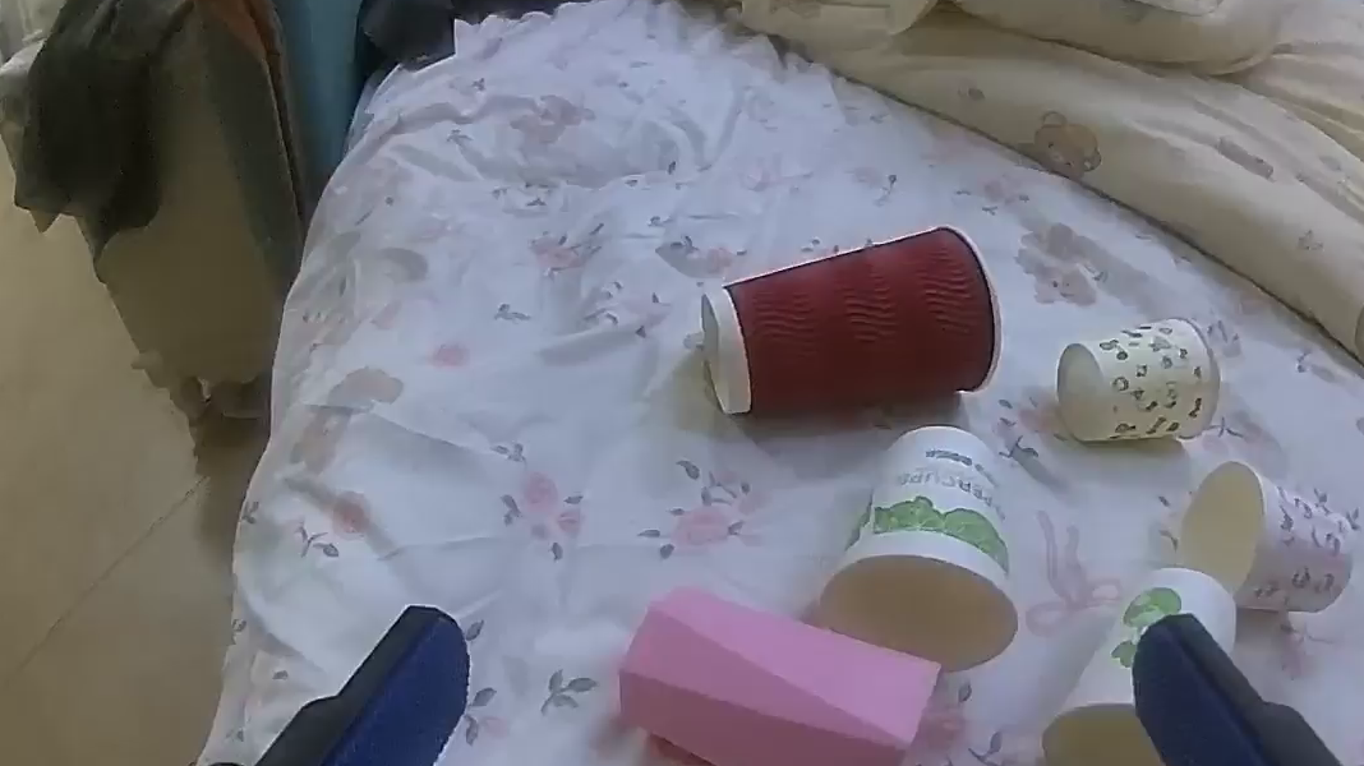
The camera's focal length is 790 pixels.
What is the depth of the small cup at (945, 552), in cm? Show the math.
True size ≈ 5.8 cm
Opposite edges: (863, 514), (1008, 581)
Apparent size = √((1008 − 863)² + (581 − 514)²) = 160 px
Distance from the camera = focal length × true size ÷ apparent size = 790 × 5.8 ÷ 160 = 28.6 cm
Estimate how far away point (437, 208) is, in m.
0.44
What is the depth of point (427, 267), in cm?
38.8
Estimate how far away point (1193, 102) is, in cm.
56.4
